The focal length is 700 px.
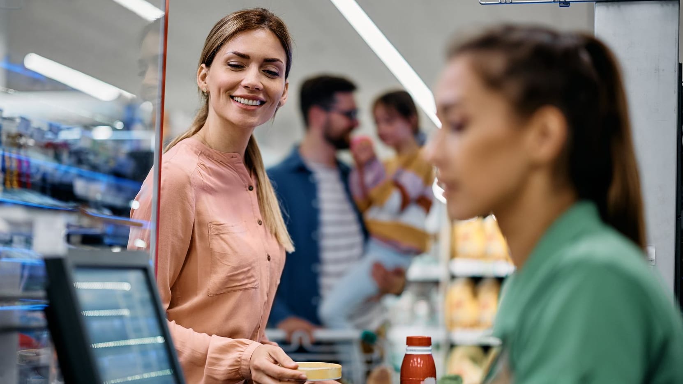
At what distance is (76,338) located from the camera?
2.84ft

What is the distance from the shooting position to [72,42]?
8.55 feet

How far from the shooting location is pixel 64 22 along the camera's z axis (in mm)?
2197

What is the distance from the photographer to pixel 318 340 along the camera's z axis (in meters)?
6.10

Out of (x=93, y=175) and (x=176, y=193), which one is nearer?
(x=176, y=193)

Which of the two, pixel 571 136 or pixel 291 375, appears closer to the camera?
pixel 571 136

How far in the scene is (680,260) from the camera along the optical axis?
2.43m

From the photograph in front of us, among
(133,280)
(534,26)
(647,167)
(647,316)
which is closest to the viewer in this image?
(647,316)

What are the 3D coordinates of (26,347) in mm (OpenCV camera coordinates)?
(-677, 334, 1502)

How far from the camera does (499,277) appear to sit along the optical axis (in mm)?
5559

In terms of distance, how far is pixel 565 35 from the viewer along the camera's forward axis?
741mm

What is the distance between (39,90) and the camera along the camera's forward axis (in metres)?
2.58

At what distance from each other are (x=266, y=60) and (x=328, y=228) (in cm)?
472

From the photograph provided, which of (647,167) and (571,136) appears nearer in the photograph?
(571,136)

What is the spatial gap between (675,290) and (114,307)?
201cm

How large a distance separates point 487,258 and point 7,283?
461cm

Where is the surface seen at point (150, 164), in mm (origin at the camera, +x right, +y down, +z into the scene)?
(-442, -65, 1622)

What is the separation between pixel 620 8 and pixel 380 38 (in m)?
4.27

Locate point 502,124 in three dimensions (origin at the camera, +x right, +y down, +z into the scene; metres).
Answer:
(0.16, -0.07, 0.70)

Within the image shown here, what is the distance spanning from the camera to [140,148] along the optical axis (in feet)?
7.03

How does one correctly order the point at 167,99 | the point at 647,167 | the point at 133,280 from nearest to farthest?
the point at 133,280 → the point at 647,167 → the point at 167,99

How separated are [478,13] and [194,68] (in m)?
2.92

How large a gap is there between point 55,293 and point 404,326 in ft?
17.5
